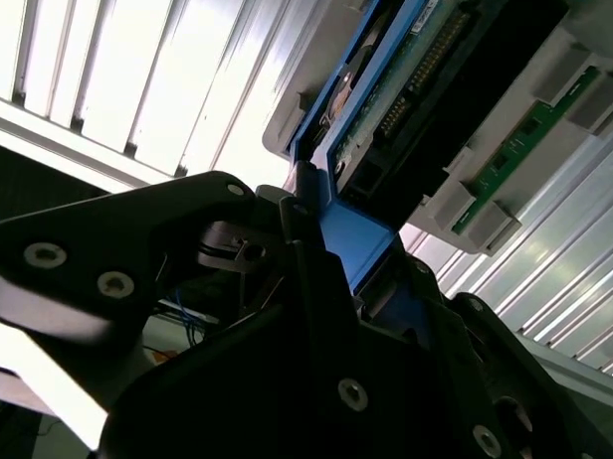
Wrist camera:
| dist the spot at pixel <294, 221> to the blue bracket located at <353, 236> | 0.028 metres |
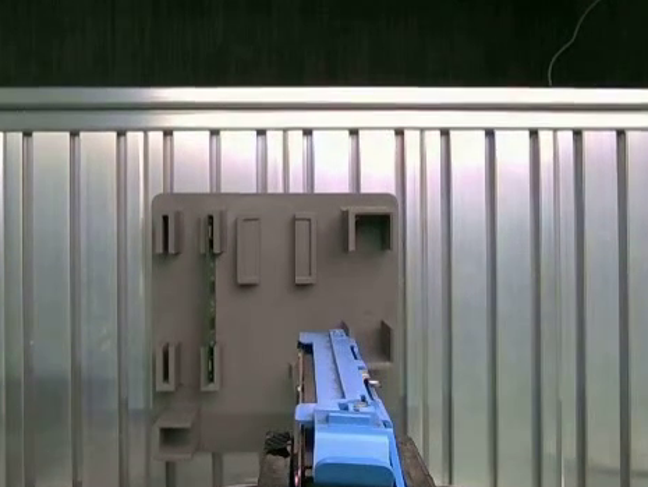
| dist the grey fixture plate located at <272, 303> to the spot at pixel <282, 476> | 0.339 metres |
